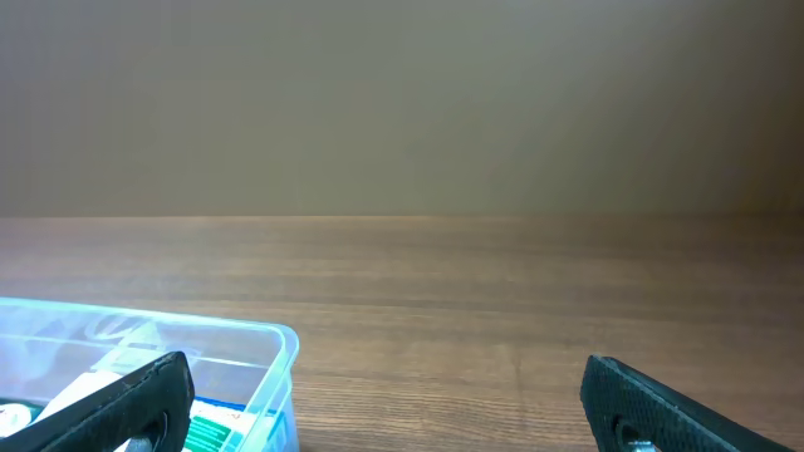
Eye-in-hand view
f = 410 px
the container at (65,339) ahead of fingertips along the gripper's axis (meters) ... 0.172
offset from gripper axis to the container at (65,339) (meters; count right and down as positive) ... -0.257, 0.138
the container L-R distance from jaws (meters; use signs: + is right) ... -0.257
